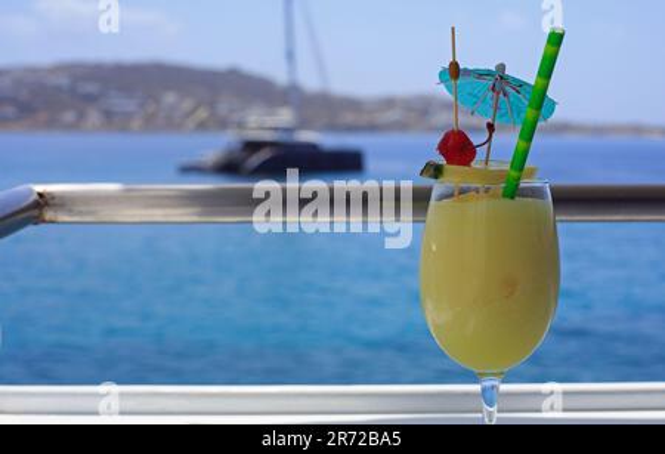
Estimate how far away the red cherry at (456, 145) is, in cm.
68.2
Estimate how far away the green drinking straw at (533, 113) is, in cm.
63.1
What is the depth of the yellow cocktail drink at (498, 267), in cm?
68.8
